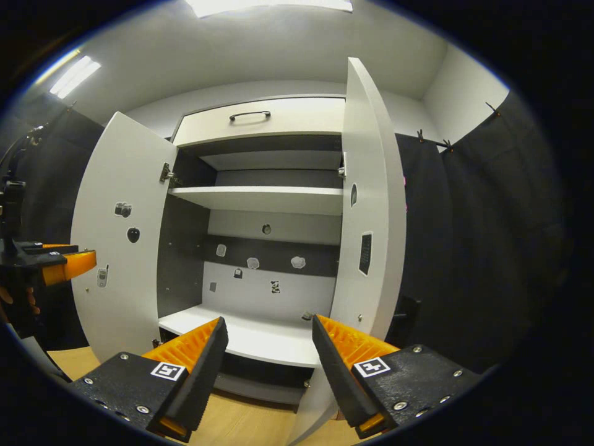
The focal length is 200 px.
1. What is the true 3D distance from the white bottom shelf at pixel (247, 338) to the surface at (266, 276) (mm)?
Straight line: 257 millimeters.
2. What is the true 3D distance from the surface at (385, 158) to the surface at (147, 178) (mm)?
Straight line: 505 millimeters.
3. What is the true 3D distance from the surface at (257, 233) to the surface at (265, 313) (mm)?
Straight line: 331 millimeters.
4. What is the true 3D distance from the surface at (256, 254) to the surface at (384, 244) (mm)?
Straight line: 593 millimeters.
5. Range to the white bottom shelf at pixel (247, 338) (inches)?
Roughly 18.3 inches from the viewpoint.
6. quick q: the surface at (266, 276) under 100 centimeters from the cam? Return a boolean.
True
